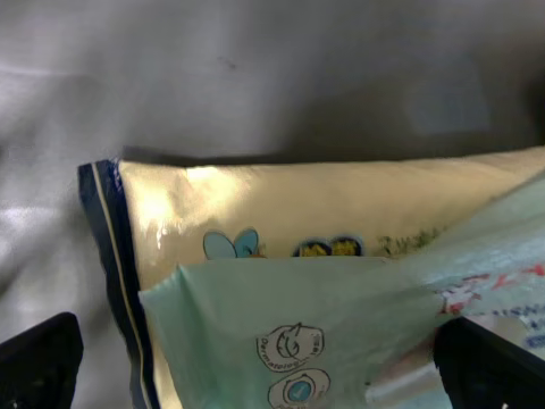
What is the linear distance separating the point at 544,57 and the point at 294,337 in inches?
4.89

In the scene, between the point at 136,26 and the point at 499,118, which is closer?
the point at 136,26

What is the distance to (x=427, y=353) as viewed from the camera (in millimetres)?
91

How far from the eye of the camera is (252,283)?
80mm

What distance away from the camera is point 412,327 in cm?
8.5

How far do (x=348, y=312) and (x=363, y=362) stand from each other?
0.64 inches

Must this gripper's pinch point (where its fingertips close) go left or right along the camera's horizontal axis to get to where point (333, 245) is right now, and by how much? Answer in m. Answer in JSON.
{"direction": "right", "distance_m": 0.021}

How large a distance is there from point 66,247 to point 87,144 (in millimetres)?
32

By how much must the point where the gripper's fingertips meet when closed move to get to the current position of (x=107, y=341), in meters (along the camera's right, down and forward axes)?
(-0.049, 0.011, 0.023)

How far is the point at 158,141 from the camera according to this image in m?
0.104

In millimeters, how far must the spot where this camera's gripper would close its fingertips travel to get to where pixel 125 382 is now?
60

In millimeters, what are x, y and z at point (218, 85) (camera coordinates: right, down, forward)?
(-15, -34, 104)

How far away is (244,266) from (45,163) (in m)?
0.063

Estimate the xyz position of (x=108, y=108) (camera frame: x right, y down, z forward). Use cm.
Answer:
(-4.5, -2.6, 9.8)

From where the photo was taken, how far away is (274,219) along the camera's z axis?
94 mm

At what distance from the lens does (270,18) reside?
102 mm

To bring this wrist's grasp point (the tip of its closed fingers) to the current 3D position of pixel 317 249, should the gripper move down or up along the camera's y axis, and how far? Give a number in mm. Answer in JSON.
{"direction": "up", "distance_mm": 22}

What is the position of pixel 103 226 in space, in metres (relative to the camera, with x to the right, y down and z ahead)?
(-0.046, 0.006, 0.098)

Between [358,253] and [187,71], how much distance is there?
2.66 inches

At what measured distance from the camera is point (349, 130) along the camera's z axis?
11.7cm

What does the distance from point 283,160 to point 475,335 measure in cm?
6.7

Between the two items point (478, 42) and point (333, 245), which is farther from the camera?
point (478, 42)

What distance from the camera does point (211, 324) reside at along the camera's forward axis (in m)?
0.076

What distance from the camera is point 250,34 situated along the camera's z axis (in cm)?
10.2

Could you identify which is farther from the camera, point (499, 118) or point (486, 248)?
point (499, 118)
